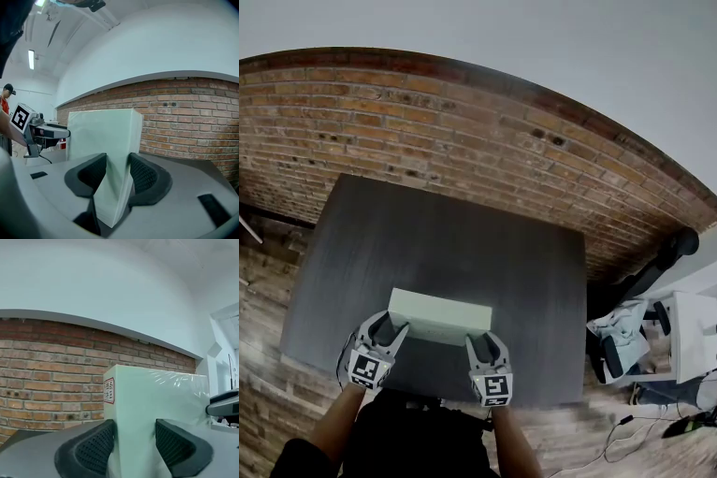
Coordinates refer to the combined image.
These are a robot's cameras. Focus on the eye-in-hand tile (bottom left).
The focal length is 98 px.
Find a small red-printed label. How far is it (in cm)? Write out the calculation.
Position in the image: (109, 390)
Opposite edges: (109, 378), (109, 403)
Apparent size = 403 − 378 = 25 px
Real size ≈ 3.0 cm
Distance from the camera = focal length × real size / apparent size = 98 × 3.0 / 25 = 11.8 cm
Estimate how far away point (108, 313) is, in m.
0.565
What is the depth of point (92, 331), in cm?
64.0
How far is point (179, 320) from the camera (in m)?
1.007
